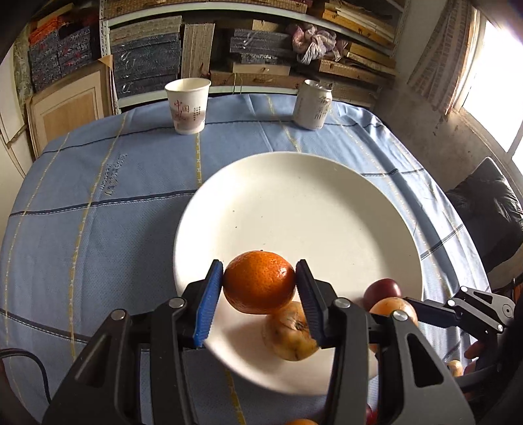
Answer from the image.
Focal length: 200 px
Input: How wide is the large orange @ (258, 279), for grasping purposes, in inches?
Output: 1.7 in
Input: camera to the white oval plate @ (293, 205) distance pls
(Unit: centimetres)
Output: 22.8 cm
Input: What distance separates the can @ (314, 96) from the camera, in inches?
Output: 11.8 in
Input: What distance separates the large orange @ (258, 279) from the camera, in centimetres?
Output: 10.7 cm
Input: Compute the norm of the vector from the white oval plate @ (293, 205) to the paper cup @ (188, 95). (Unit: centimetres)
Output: 21.4 cm
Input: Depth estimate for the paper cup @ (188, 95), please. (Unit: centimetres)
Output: 23.8 cm
